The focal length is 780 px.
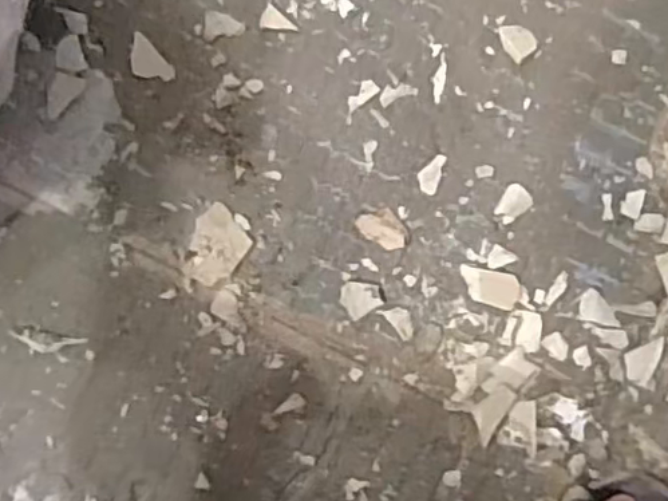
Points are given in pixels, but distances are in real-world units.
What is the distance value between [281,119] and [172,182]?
0.328 feet

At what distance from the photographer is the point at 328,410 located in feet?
2.074

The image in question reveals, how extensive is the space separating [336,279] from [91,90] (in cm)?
24.7

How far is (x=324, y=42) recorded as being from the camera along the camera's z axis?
0.619 m

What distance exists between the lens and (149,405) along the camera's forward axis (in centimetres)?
62.8

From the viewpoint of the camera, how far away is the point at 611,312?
629 mm

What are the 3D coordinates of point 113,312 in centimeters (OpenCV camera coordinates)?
(-17.2, 4.8, 62.2)

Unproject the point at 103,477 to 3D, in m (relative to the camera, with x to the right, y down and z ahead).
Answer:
(-0.179, 0.175, 0.631)

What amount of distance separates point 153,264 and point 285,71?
18.5 cm

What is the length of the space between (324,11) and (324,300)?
9.16 inches

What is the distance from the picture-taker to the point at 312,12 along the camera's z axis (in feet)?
2.026

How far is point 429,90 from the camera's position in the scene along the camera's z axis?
2.035ft

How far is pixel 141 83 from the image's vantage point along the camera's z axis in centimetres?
61.8

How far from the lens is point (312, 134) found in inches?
24.47

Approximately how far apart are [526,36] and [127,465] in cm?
46.4

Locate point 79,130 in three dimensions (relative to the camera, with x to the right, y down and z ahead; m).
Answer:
(-0.202, -0.096, 0.620)

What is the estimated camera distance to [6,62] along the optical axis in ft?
1.625

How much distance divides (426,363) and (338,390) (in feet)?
0.240
